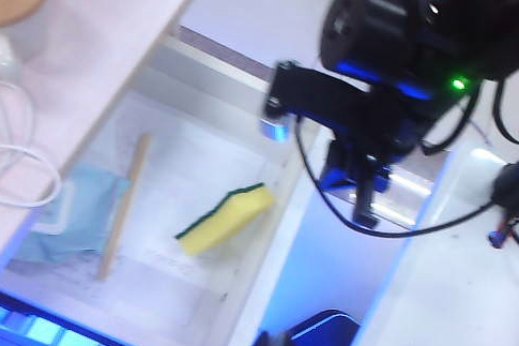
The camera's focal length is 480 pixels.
i need the depth for the blue cloth at x=73, y=214
Roughly 56.9 cm.
Give an estimate of the overall length of the cleaning sponge at x=229, y=219.
around 12.1 cm
I'm curious how wide the cleaning sponge at x=229, y=219 is.
My estimate is 4.0 cm.
the depth at the open drawer at x=264, y=252?
Around 52.3 cm.
Camera distance of the wooden stick at x=124, y=205?
That's 60.9 cm.
Depth reading at the cleaning sponge at x=229, y=219?
Roughly 54.0 cm.
